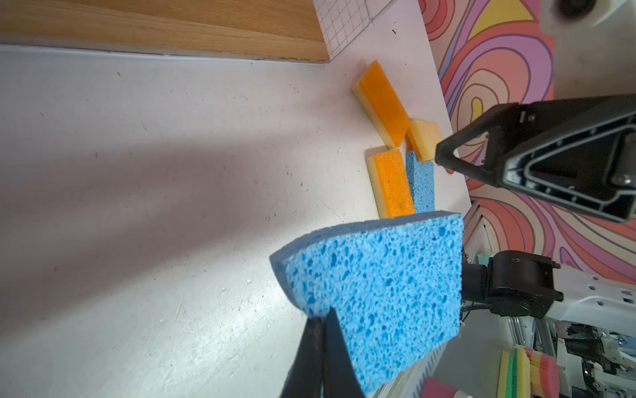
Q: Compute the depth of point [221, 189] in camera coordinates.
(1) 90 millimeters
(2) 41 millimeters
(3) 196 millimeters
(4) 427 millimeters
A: (3) 196 millimeters
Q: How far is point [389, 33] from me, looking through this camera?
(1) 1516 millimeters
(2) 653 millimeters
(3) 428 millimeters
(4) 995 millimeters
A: (3) 428 millimeters
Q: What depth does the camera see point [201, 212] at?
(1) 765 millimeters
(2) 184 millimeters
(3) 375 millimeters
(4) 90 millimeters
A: (2) 184 millimeters
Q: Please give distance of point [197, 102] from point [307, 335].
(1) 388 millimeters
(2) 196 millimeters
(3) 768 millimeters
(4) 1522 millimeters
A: (2) 196 millimeters
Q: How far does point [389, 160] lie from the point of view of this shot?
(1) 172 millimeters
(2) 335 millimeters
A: (2) 335 millimeters
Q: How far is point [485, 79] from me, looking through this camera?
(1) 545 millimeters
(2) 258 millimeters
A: (1) 545 millimeters
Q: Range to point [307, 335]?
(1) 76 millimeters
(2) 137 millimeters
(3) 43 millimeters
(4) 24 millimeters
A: (1) 76 millimeters
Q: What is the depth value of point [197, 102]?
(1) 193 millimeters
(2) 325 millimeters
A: (1) 193 millimeters
